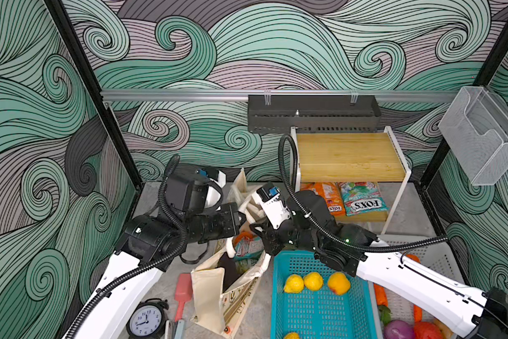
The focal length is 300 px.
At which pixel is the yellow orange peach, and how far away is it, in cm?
(339, 283), 90.3 cm
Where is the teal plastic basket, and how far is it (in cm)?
(354, 310), 86.3 cm
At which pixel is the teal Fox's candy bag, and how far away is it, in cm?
(359, 197), 93.0 cm
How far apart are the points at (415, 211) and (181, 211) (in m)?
0.97
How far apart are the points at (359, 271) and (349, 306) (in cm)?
42.7
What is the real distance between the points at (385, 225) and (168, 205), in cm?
68.3
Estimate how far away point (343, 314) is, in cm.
89.1
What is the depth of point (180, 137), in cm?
111.5
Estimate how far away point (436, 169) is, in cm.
119.3
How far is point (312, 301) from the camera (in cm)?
91.6
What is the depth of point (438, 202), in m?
1.19
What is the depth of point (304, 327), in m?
0.87
